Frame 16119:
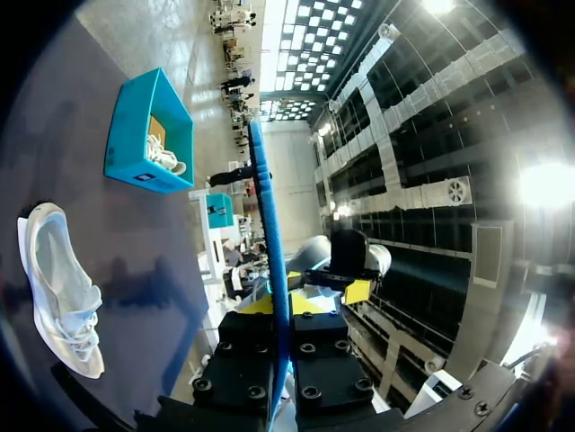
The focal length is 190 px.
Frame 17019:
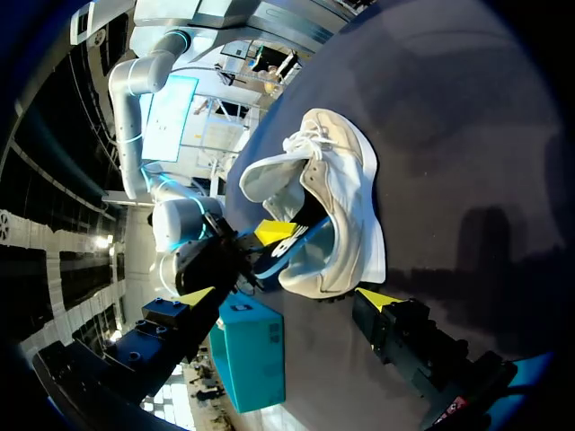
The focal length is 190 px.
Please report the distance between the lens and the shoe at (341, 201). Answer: 0.19 metres
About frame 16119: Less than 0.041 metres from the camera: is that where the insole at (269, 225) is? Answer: no
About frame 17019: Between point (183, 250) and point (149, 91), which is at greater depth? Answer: point (149, 91)
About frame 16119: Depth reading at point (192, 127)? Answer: 0.66 metres
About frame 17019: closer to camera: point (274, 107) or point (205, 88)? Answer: point (274, 107)
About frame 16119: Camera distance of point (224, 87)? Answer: 6.17 metres
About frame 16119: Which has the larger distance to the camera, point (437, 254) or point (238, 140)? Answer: point (238, 140)
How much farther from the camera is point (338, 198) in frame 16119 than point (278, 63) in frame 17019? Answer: 6.58 metres
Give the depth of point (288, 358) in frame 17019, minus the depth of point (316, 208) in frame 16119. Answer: -8.33 metres
